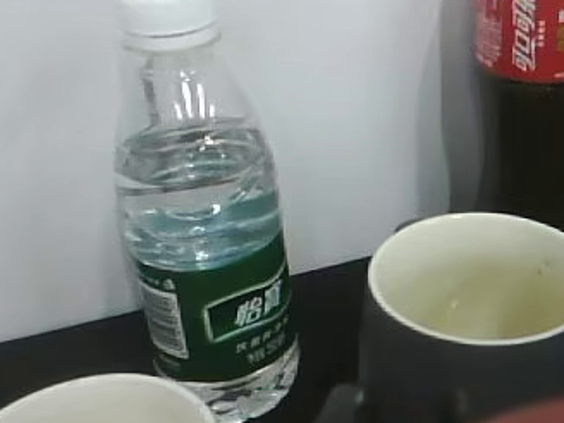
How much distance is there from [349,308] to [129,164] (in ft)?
0.459

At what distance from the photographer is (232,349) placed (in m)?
0.323

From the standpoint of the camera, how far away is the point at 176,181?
30.0 centimetres

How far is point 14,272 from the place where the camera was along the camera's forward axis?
398 millimetres

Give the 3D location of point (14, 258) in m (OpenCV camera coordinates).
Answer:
(-0.118, 0.021, 0.396)

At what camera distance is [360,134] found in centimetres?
40.9

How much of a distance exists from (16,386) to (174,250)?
12.1 cm

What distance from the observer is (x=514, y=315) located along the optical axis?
12.10 inches

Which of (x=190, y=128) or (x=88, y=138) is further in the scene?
(x=88, y=138)

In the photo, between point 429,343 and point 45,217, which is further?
point 45,217

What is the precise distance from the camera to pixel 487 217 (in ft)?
1.005

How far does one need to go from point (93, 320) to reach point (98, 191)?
0.217 ft

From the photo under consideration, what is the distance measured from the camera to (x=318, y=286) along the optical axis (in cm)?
41.9

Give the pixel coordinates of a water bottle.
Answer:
[203, 207]

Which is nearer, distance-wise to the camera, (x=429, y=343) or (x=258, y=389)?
(x=429, y=343)

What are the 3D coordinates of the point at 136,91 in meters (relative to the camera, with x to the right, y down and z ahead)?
(-0.050, -0.042, 0.304)

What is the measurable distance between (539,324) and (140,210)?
0.149 m

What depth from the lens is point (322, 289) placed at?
415mm
